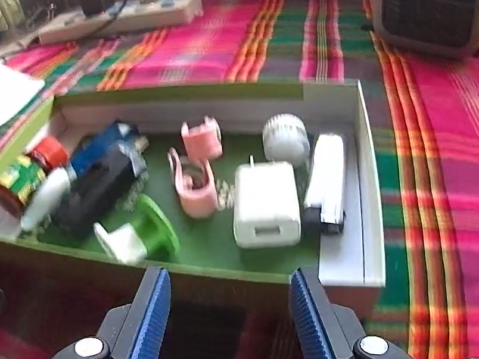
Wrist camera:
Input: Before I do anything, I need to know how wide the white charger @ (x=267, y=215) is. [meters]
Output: 0.032 meters
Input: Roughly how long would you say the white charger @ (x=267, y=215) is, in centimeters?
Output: 4.6 centimeters
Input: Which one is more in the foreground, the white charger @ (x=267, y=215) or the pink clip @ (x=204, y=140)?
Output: the white charger
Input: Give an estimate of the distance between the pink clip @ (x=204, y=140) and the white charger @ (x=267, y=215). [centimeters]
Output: 6.3 centimeters
